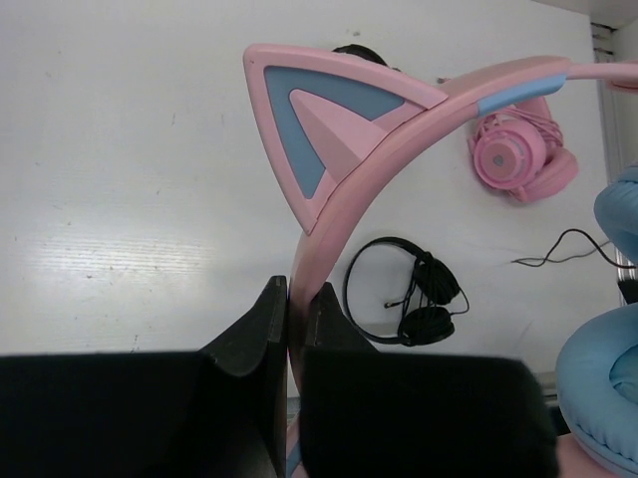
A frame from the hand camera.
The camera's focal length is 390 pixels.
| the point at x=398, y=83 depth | 0.100 m |
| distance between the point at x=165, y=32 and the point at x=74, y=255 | 0.321 m |
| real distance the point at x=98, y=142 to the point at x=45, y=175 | 0.072 m |
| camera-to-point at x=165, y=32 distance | 0.529 m |
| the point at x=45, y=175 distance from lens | 0.465 m |
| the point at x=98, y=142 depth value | 0.487 m |
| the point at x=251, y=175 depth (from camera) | 0.542 m |
